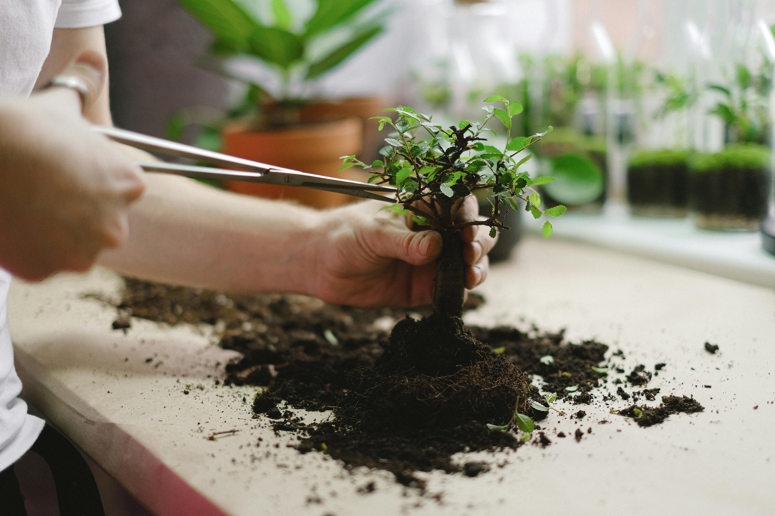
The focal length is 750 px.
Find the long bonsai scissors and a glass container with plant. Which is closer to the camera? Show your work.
Long bonsai scissors: pixel (238, 162), depth: about 51.7 cm
Glass container with plant: pixel (731, 187), depth: about 85.7 cm
Compare the depths: 51.7 < 85.7
Answer: long bonsai scissors
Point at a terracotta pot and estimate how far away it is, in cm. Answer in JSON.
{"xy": [298, 156], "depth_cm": 90.1}
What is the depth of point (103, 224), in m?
0.42
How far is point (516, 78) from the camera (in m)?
1.06
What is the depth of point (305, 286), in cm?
67.5
